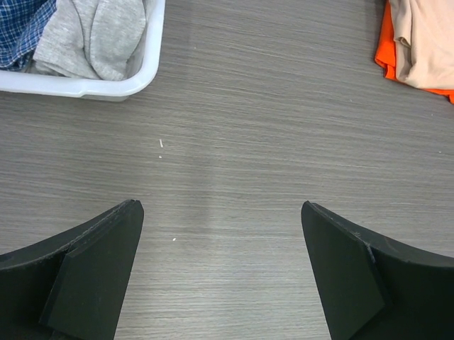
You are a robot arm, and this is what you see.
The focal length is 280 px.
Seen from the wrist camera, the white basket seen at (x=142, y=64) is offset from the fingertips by 7.3 centimeters to the left.
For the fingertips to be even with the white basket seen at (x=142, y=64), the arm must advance 15.8 centimeters.
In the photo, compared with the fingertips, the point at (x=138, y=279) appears lower.
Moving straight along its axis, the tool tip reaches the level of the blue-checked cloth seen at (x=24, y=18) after 18.6 centimeters.
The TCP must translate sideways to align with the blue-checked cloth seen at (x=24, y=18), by 17.9 centimeters to the left.
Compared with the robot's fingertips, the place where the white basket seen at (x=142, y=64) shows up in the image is higher.
